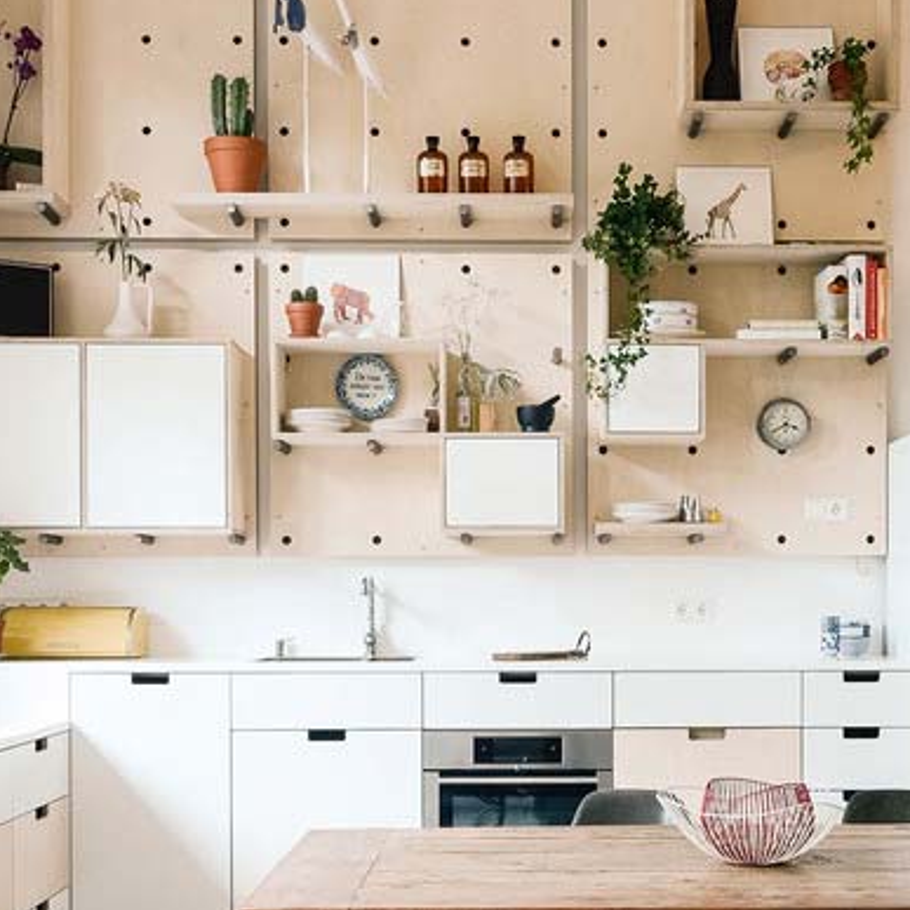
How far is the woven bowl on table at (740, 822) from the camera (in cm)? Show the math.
Edges: (661, 806), (840, 821)
Actual span ~ 33.6 cm
Span in pixels = sqrt((840 - 661)**2 + (821 - 806)**2) = 180 px
Focal length ~ 1440 px
Depth = focal length * actual span / span in pixels = 1440 * 33.6 / 180 = 268.8 cm
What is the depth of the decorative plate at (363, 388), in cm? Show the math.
Edges: (367, 352), (367, 424)
Actual span ~ 24.2 cm
Span in pixels = 424 - 352 = 72 px
Depth = focal length * actual span / span in pixels = 1440 * 24.2 / 72 = 484.0 cm
